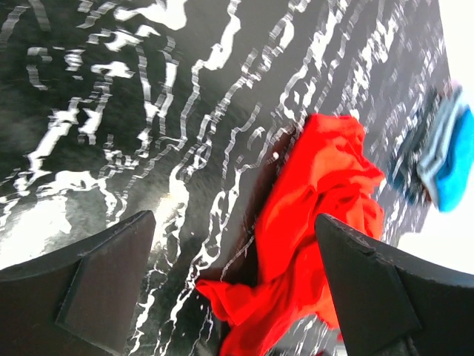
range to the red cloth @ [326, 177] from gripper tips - 22.6 cm.
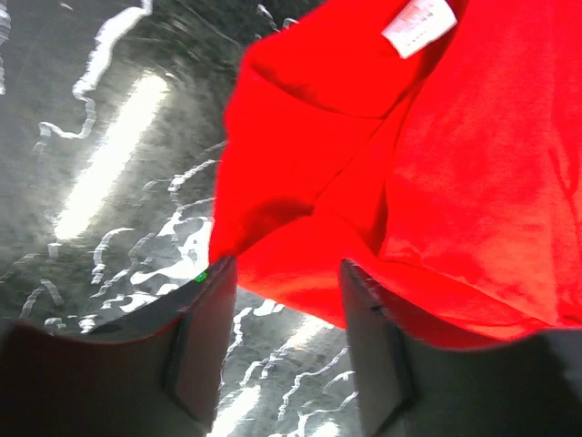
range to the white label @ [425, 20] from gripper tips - 12.1 cm.
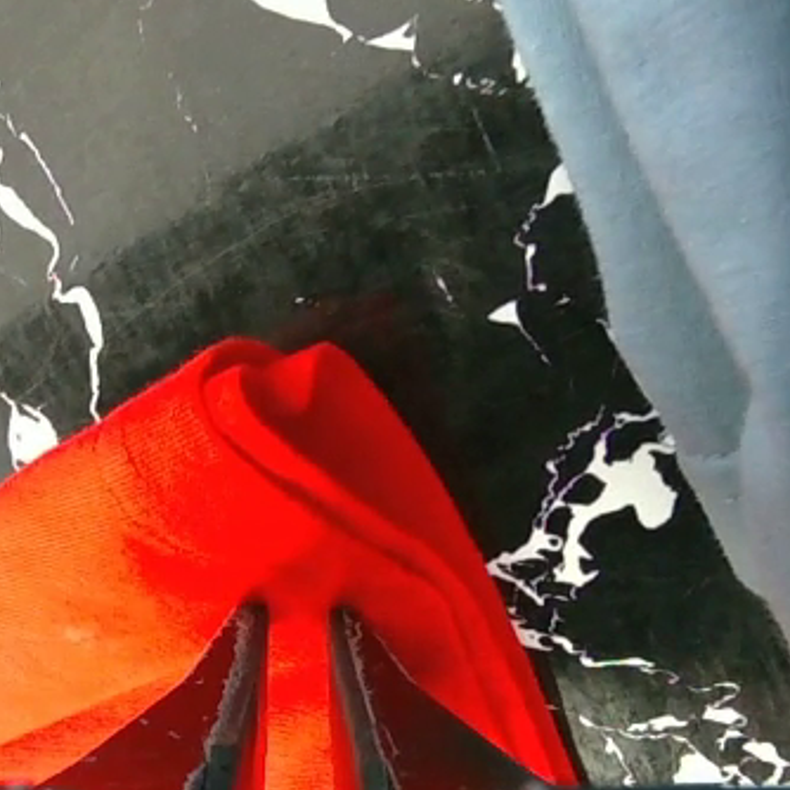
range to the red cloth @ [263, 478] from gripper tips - 3.2 cm.
